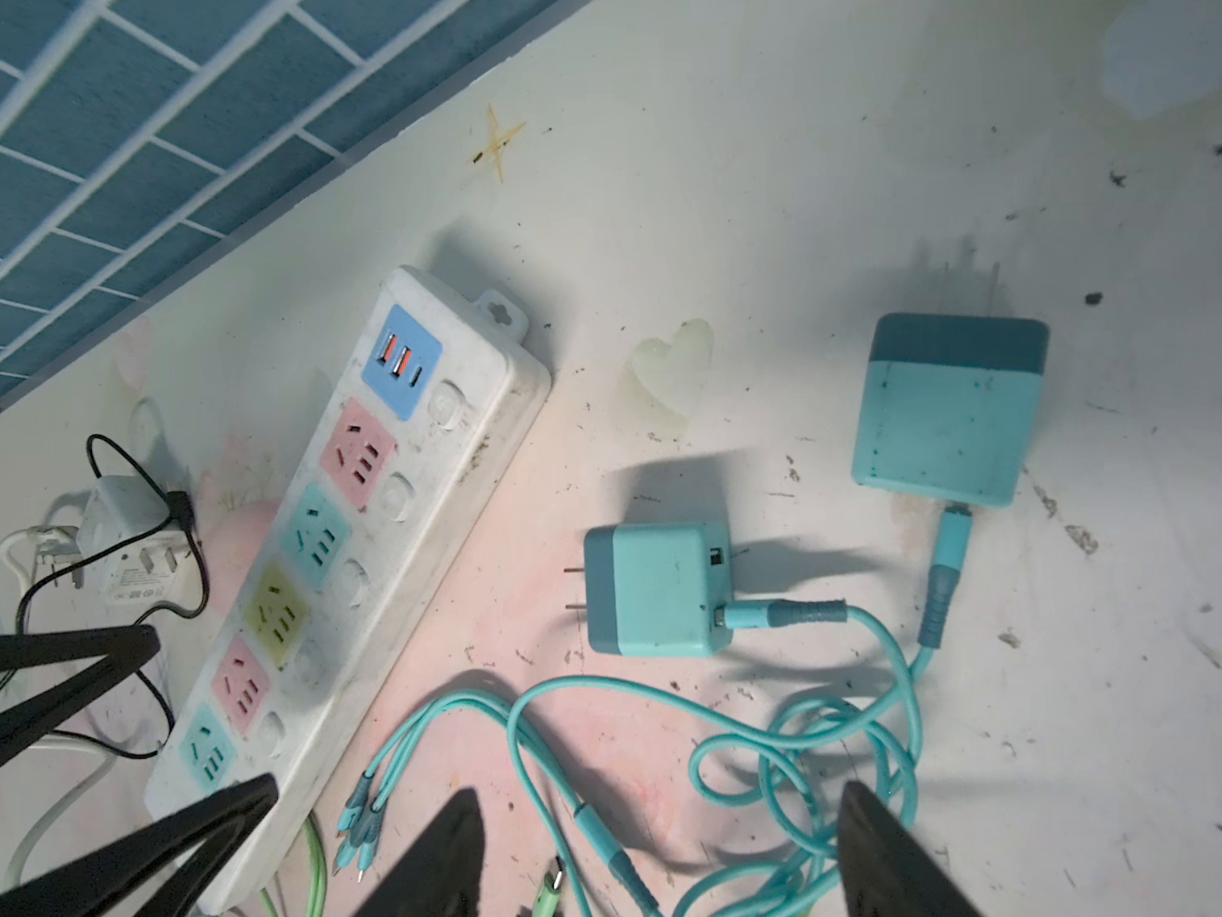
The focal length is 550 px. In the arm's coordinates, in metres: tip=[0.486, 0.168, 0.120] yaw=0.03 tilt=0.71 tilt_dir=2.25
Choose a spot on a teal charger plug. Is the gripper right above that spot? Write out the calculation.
Teal charger plug: pixel (658, 568)
Going straight down, the gripper lands at: (785, 682)
Gap right in the image ≈ -0.033 m
Gap up in the image ≈ 0.036 m
Image right, in the arm's axes = (cos(yaw), sin(yaw)) = (cos(0.03), sin(0.03)) = (1.000, 0.030)
Image up, in the arm's axes = (-sin(yaw), cos(yaw)) = (-0.030, 1.000)
Move = gap right * image right + gap up * image up = -0.033 * (1.000, 0.030) + 0.036 * (-0.030, 1.000) = (-0.034, 0.035) m
Target = tip + move = (0.486, 0.168) + (-0.034, 0.035) = (0.452, 0.203) m
Length of the move = sqrt((-0.034)^2 + 0.035^2) = 0.049 m
Lined up (within 0.02 m)? 0.049 >= 0.02, so no
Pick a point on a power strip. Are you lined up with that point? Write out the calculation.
Power strip: pixel (442, 387)
Going straight down, the gripper lands at: (785, 682)
Gap right in the image ≈ -0.123 m
Gap up in the image ≈ 0.101 m
Image right, in the arm's axes = (cos(yaw), sin(yaw)) = (cos(0.03), sin(0.03)) = (1.000, 0.030)
Image up, in the arm's axes = (-sin(yaw), cos(yaw)) = (-0.030, 1.000)
Move = gap right * image right + gap up * image up = -0.123 * (1.000, 0.030) + 0.101 * (-0.030, 1.000) = (-0.126, 0.097) m
Target = tip + move = (0.486, 0.168) + (-0.126, 0.097) = (0.360, 0.265) m
Length of the move = sqrt((-0.126)^2 + 0.097^2) = 0.159 m
Lined up (within 0.02 m)? 0.159 >= 0.02, so no
